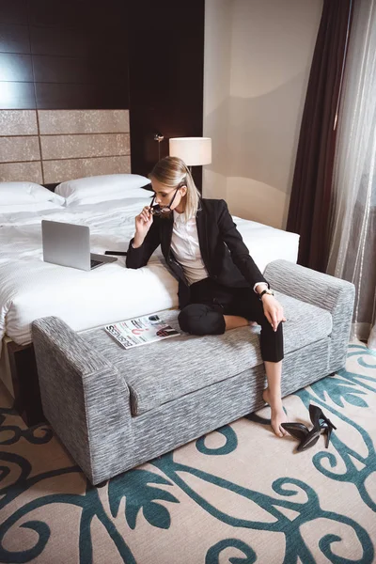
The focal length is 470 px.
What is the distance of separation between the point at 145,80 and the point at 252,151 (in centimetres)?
105

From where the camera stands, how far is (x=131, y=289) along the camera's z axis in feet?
6.77

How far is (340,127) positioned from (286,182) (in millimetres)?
765

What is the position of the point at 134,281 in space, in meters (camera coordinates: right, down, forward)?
(-0.24, 0.00, 2.09)

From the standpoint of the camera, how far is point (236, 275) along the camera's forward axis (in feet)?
6.85

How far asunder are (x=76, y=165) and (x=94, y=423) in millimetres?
2543

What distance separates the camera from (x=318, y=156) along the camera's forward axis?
3248 mm

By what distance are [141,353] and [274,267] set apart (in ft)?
3.39

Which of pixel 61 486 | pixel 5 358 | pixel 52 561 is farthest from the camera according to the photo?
pixel 5 358

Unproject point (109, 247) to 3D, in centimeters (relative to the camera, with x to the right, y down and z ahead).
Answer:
(-42, -18, 250)

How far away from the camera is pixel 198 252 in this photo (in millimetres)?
2139

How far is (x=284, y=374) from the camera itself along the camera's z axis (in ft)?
6.74

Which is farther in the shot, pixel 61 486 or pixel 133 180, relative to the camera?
pixel 133 180

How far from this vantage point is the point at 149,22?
11.8 feet

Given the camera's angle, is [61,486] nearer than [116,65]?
Yes

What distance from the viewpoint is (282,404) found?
81.4 inches

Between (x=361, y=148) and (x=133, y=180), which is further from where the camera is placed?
(x=133, y=180)

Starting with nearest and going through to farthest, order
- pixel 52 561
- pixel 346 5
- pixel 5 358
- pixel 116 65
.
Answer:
1. pixel 52 561
2. pixel 5 358
3. pixel 346 5
4. pixel 116 65

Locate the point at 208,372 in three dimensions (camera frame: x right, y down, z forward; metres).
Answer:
(0.08, 0.34, 1.76)

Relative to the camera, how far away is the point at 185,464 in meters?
1.76

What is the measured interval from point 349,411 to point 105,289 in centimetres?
120

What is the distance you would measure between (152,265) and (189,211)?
34 cm

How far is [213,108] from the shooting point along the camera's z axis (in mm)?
4062
